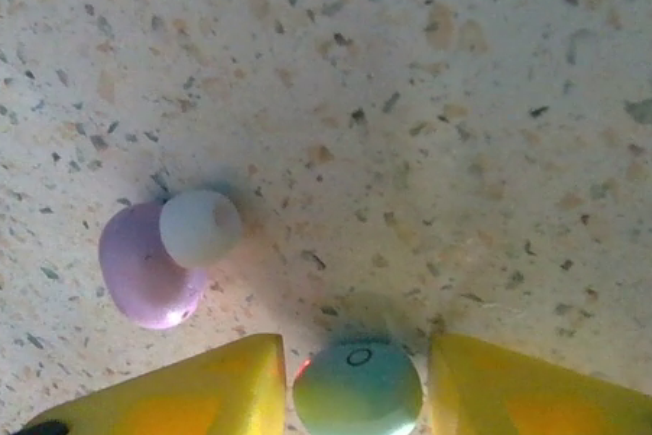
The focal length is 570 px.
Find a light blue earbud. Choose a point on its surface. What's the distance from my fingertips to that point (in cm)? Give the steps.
Where the fingertips would meet: pixel (356, 361), depth: about 9.3 cm
Light blue earbud: pixel (359, 392), depth: about 8.2 cm
Forward = object depth - fingertip depth = 8.2 - 9.3 = -1.1 cm
Right of the fingertips: about 0.0 cm
Down from the fingertips: about 0.1 cm
Straight-line distance = sqrt(forward^2 + right^2 + down^2) = sqrt((-1.1)^2 + 0.0^2 + 0.1^2) = 1.1 cm
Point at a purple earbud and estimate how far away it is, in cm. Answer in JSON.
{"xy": [145, 268], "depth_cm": 8.6}
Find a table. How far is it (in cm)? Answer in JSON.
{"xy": [490, 16], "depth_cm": 6.6}
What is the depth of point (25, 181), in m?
0.107
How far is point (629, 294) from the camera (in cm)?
7.6
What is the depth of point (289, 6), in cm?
7.3
